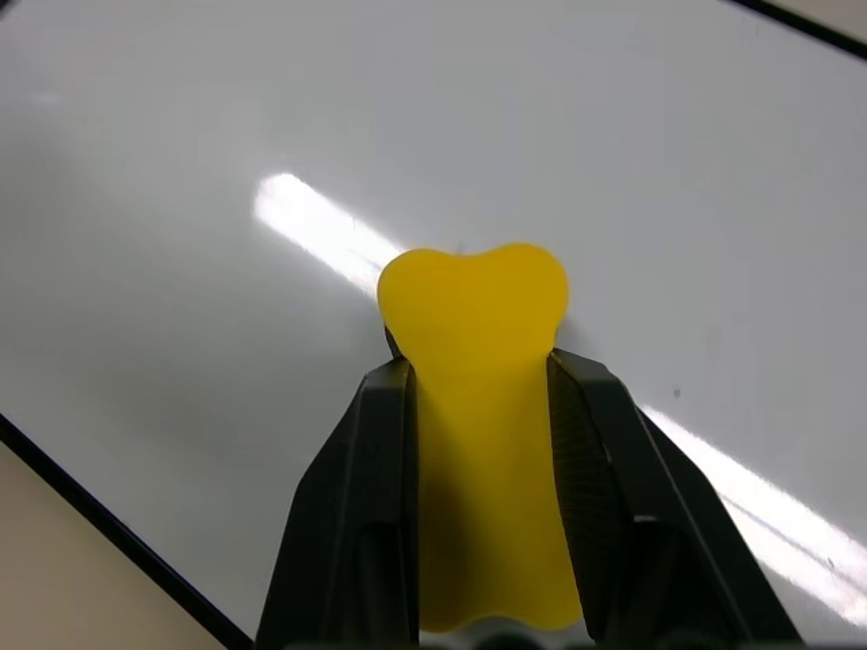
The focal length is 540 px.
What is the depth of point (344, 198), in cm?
14.2
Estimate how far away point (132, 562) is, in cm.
12.6
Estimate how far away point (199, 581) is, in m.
0.12
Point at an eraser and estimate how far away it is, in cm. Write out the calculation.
Location: (473, 291)
Edge pixels: (470, 254), (486, 617)
Apparent size = √((486 - 470)² + (617 - 254)²) = 363 px
True size ≈ 6.4 cm
Distance from the camera = focal length · true size / apparent size = 540 · 6.4 / 363 = 9.5 cm
